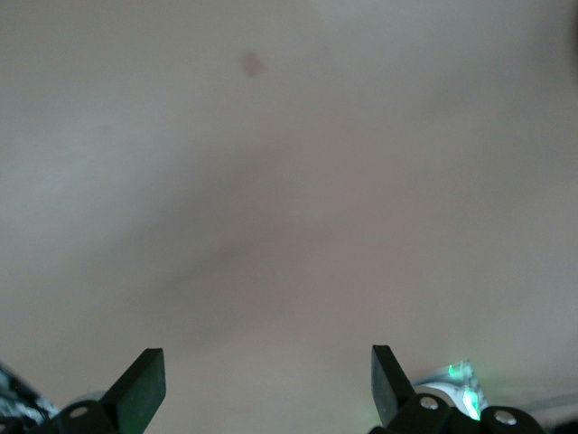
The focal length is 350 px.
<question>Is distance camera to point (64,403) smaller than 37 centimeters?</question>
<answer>No.</answer>
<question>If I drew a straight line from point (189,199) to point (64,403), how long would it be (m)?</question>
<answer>0.527</answer>
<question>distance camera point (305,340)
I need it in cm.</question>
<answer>63.6</answer>
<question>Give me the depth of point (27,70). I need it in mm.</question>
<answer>453</answer>
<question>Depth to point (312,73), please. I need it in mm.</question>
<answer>457</answer>
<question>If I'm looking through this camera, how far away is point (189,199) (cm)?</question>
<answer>52.5</answer>
